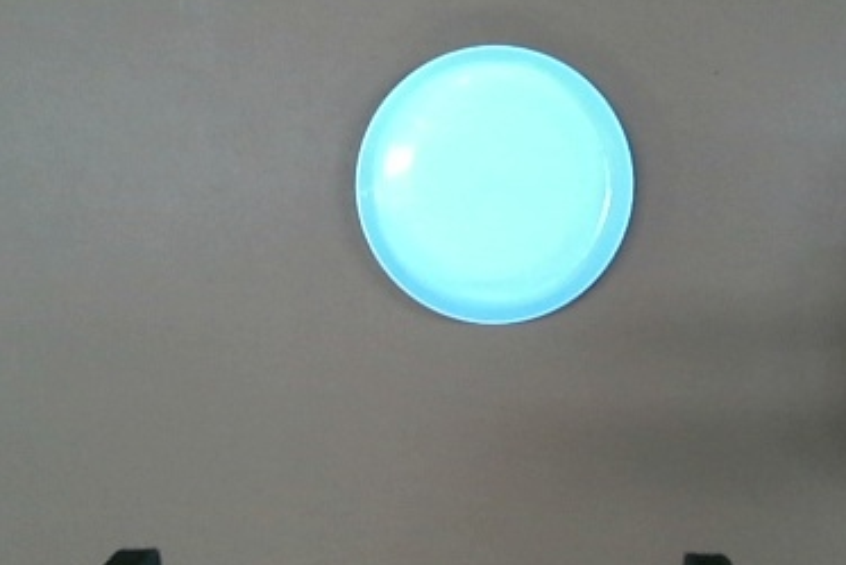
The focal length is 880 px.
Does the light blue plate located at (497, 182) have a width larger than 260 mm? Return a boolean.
false
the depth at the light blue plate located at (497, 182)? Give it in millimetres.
approximately 602 mm
